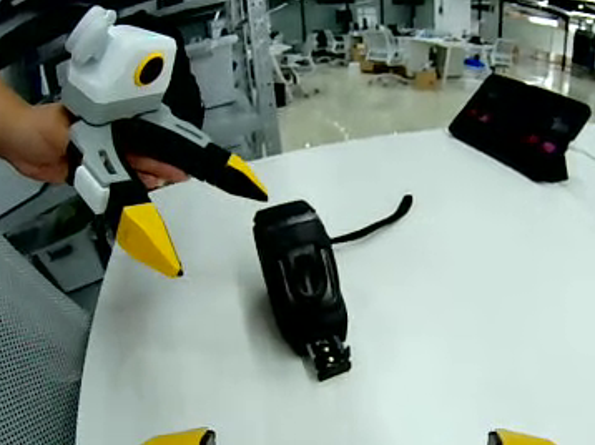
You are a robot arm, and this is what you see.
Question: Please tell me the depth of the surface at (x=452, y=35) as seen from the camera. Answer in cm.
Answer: 438.2cm.

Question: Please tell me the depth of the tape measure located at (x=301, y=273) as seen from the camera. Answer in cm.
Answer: 20.6cm.

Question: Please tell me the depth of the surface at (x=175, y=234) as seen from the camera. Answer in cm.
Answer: 39.3cm.

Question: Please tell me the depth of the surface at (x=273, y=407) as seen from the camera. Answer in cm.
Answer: 19.6cm.

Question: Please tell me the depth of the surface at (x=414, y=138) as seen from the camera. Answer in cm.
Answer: 55.0cm.

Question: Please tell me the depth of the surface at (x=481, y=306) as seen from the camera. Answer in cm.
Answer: 23.6cm.

